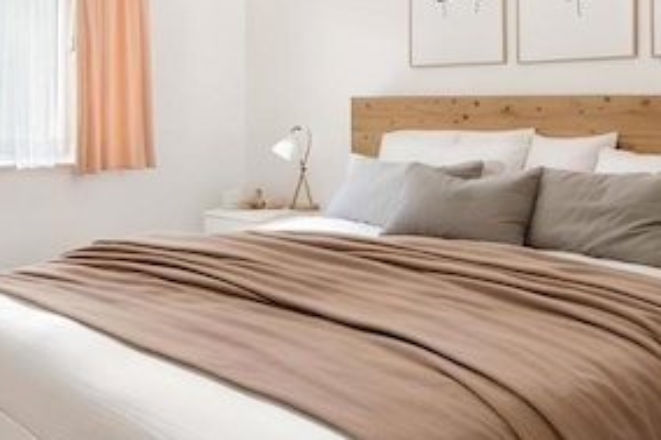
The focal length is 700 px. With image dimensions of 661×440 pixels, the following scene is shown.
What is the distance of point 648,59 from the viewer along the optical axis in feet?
10.6

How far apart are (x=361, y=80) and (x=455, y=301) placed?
7.93 feet

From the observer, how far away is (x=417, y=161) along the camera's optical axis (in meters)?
3.45

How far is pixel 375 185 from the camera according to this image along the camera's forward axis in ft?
10.8

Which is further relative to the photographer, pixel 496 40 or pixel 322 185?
pixel 322 185

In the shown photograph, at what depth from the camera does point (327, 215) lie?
3473 millimetres

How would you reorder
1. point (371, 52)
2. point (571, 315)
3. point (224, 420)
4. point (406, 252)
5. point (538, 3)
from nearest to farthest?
point (224, 420), point (571, 315), point (406, 252), point (538, 3), point (371, 52)

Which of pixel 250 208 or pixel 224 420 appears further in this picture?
pixel 250 208

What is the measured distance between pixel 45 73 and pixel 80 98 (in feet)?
0.77

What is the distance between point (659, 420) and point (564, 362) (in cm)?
24

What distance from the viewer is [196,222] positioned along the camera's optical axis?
15.1ft

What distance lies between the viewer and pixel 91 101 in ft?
12.2

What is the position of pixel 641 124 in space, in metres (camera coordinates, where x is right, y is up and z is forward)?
(1.32, 0.43, 3.21)

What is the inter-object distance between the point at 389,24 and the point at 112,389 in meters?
3.02

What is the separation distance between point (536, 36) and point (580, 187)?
3.42 feet

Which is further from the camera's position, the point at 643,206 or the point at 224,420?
the point at 643,206

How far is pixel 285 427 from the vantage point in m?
1.30

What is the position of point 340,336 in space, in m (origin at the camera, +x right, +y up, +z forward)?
(0.01, -0.26, 1.68)

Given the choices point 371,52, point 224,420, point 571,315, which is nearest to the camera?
point 224,420

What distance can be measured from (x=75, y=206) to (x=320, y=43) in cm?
179

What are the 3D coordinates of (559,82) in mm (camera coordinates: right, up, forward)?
(1083, 676, 3480)

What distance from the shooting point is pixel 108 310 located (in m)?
1.86

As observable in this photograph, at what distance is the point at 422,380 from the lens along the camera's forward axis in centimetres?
144
